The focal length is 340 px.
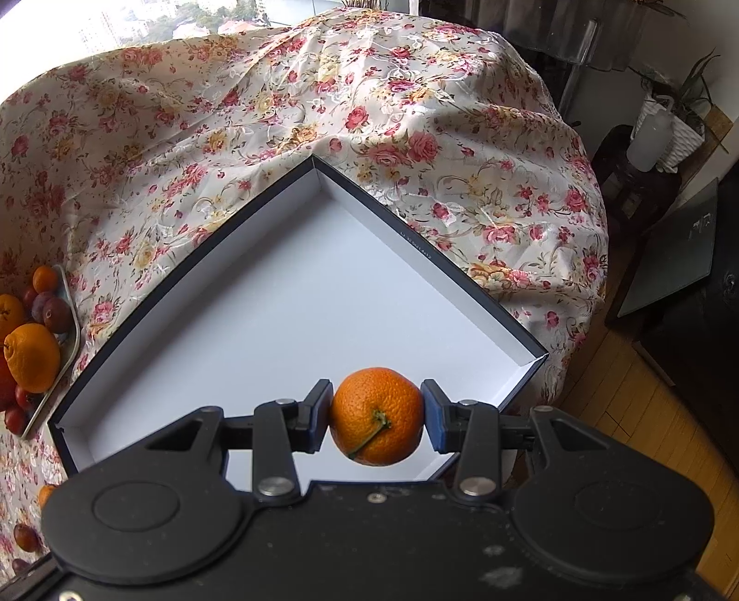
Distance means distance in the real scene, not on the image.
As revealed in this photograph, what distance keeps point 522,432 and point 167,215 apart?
335 millimetres

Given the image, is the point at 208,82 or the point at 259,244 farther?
the point at 208,82

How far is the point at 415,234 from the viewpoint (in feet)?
0.703

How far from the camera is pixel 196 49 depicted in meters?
0.322

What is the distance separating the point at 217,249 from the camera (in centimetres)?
23.2

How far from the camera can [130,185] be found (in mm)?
308

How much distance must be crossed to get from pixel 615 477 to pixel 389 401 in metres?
0.082

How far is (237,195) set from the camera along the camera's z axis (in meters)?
0.277

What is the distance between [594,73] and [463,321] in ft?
1.936

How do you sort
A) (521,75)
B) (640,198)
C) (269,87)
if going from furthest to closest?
(640,198)
(269,87)
(521,75)

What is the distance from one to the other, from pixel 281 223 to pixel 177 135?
228 millimetres

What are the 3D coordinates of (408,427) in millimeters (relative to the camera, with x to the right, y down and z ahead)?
(10, 44, 117)

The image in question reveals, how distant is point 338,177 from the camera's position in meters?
0.235

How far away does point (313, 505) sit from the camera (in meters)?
0.051

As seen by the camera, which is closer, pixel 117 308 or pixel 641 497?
pixel 641 497

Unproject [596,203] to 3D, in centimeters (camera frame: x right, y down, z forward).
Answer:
(21.7, -10.0, 28.5)

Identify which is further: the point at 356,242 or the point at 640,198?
the point at 640,198

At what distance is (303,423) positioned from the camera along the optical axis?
9.2 cm

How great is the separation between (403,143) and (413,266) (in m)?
0.097

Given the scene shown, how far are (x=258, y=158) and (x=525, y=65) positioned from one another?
1.104 feet

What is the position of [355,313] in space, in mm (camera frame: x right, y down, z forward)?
(-16, 7, 238)

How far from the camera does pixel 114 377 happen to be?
0.720ft

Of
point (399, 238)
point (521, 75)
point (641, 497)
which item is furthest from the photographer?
point (521, 75)
